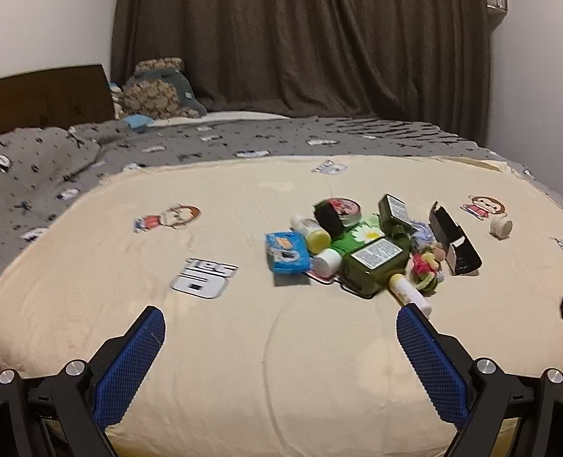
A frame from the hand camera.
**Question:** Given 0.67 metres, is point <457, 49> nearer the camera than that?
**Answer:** No.

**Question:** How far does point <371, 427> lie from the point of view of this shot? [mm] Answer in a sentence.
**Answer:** Point <371, 427> lies at roughly 171 millimetres from the camera.

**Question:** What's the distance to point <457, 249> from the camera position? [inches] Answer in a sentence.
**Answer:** The range from the camera to point <457, 249> is 11.5 inches.

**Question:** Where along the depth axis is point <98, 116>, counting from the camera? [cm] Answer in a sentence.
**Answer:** The z-distance from the camera to point <98, 116> is 128.1 centimetres.

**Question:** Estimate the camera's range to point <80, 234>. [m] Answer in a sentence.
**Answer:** The z-distance from the camera to point <80, 234> is 0.412 metres.

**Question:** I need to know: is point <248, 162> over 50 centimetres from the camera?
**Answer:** Yes.

